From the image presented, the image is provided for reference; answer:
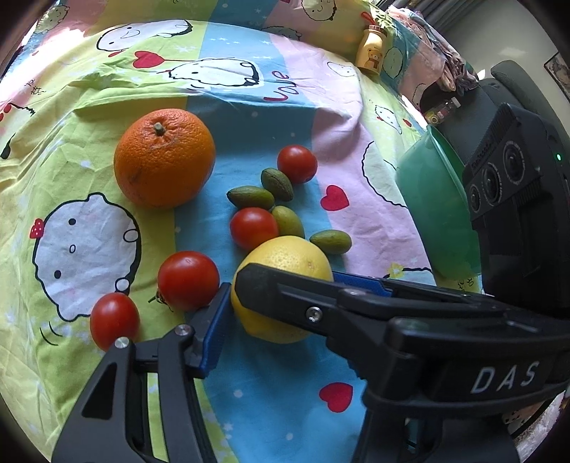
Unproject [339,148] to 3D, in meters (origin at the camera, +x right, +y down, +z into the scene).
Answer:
(0.053, -0.085, 0.203)

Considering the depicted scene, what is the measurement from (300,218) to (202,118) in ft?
0.359

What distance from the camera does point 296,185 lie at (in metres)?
0.178

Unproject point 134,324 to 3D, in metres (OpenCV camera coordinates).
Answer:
(-0.077, 0.047, 0.085)

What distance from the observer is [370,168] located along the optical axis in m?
0.198

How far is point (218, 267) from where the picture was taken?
0.130m

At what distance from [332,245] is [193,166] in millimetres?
106

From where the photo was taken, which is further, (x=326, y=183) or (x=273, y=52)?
(x=273, y=52)

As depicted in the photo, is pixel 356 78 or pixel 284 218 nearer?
pixel 284 218

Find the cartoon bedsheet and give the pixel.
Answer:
[89,220]

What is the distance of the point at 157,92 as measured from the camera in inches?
4.76

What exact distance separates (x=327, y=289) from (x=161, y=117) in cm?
11.9

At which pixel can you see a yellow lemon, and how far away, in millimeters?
[285, 256], 101 millimeters

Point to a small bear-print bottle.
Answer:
(372, 53)

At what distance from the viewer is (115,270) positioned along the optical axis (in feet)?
0.319

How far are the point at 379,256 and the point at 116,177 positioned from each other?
200mm

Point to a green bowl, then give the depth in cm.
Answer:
(438, 199), 16.1 cm

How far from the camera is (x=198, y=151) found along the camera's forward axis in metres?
0.106

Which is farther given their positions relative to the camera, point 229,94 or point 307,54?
point 307,54

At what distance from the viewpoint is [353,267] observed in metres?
0.169

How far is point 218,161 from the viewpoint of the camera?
0.158 meters

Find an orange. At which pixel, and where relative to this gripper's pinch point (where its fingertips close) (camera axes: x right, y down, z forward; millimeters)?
[164,159], offset (-61, -72, -38)
